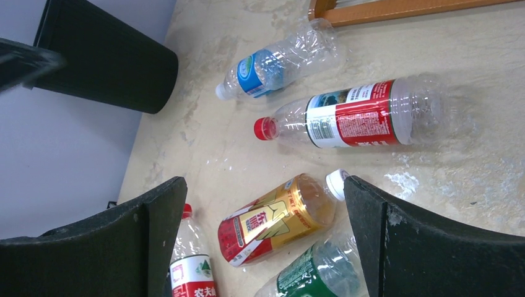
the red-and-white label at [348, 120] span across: 5.7 cm
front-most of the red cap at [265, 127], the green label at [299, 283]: The green label
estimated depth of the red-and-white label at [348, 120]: 25.9 cm
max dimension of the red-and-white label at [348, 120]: 8.5 cm
